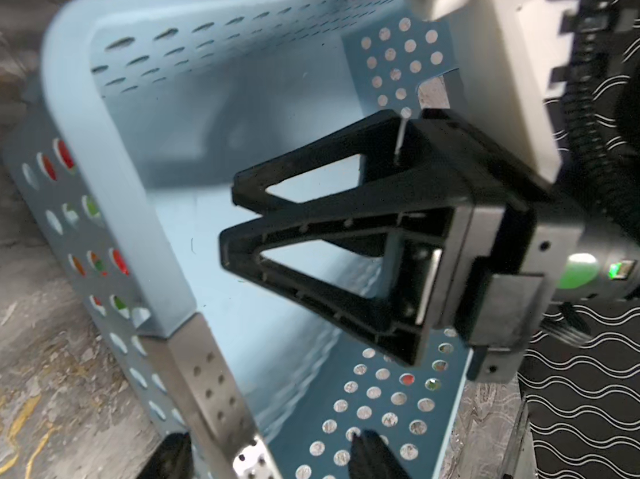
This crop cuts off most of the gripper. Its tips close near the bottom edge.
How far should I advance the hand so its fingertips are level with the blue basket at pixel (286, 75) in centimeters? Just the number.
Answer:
21.1
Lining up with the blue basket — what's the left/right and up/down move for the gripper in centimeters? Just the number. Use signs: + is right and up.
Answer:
[0.7, 6.4]
